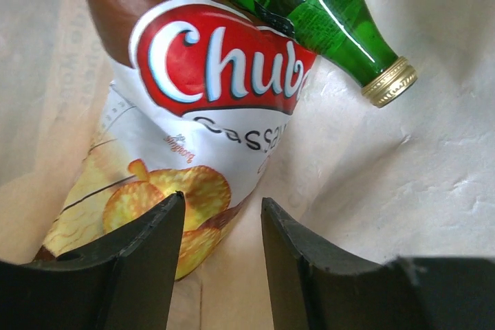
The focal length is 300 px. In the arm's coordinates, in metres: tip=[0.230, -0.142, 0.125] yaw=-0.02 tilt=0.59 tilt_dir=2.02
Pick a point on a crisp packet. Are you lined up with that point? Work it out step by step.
Crisp packet: at (203, 137)
Where the gripper would land: (235, 182)
Offset right in the picture ≈ -0.017 m
Offset up in the picture ≈ 0.028 m
Picture right, in the arm's axes = (cos(yaw), sin(yaw)) = (cos(-0.02), sin(-0.02)) = (1.000, -0.020)
Picture up, in the arm's axes = (-sin(yaw), cos(yaw)) = (0.020, 1.000)
Move = offset right * picture right + offset up * picture up = -0.017 * (1.000, -0.020) + 0.028 * (0.020, 1.000) = (-0.016, 0.028) m
Goal = tip + move = (0.230, -0.142) + (-0.016, 0.028) = (0.214, -0.114) m
Length of the move = sqrt((-0.016)^2 + 0.028^2) = 0.032 m
Lined up (within 0.02 m)? 0.032 >= 0.02, so no
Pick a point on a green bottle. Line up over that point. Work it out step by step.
Green bottle: at (334, 35)
Where the gripper would land: (235, 182)
Offset right in the picture ≈ 0.045 m
Offset up in the picture ≈ 0.080 m
Picture right, in the arm's axes = (cos(yaw), sin(yaw)) = (cos(-0.02), sin(-0.02)) = (1.000, -0.020)
Picture up, in the arm's axes = (-sin(yaw), cos(yaw)) = (0.020, 1.000)
Move = offset right * picture right + offset up * picture up = 0.045 * (1.000, -0.020) + 0.080 * (0.020, 1.000) = (0.047, 0.079) m
Goal = tip + move = (0.230, -0.142) + (0.047, 0.079) = (0.277, -0.063) m
Length of the move = sqrt(0.047^2 + 0.079^2) = 0.092 m
Lined up before the move (within 0.02 m)? 0.092 >= 0.02, so no
